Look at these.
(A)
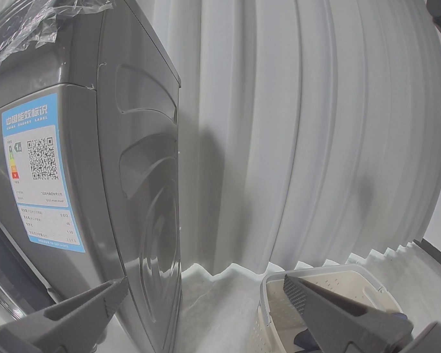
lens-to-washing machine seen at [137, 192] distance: 174 millimeters.
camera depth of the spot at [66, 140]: 73 millimeters.
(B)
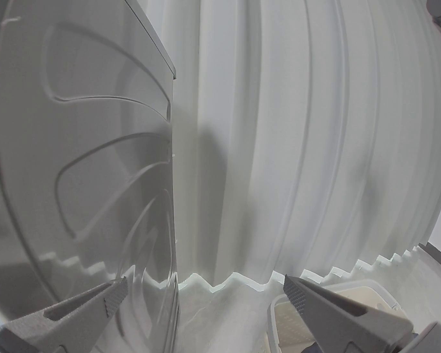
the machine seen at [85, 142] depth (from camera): 88 millimeters.
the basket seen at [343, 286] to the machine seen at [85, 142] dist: 594 millimeters.
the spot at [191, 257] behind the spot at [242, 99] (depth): 179 millimeters.
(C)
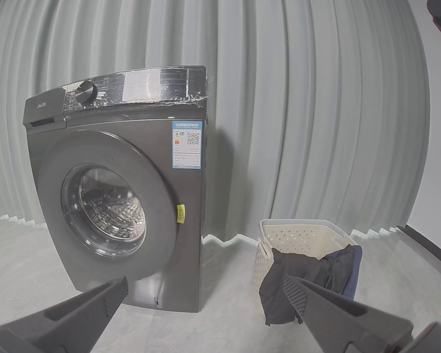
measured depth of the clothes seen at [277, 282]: 450 millimeters.
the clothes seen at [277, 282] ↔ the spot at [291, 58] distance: 1130 millimeters.
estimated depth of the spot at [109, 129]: 350 millimeters.
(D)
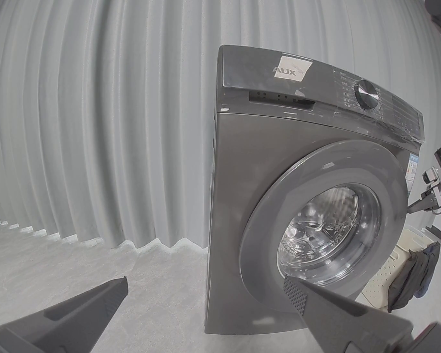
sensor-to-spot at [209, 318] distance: 418 millimeters.
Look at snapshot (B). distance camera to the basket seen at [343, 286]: 344 millimeters.
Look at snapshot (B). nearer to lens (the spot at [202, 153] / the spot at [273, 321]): The spot at [273, 321].
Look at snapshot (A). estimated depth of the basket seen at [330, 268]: 420 millimeters.
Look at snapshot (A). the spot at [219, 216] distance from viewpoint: 663 millimeters.
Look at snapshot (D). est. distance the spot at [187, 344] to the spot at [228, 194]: 578 millimeters.
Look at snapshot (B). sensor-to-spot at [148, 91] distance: 201 millimeters.
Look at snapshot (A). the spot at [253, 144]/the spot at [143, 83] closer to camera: The spot at [143, 83].
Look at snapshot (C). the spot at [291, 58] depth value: 861 millimeters.
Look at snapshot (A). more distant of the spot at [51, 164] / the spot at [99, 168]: The spot at [99, 168].
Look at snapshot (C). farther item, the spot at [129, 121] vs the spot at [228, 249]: The spot at [228, 249].
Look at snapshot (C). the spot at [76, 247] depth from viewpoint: 401 millimeters.
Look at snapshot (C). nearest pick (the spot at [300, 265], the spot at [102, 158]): The spot at [102, 158].
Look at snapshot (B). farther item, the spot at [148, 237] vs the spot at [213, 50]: The spot at [213, 50].
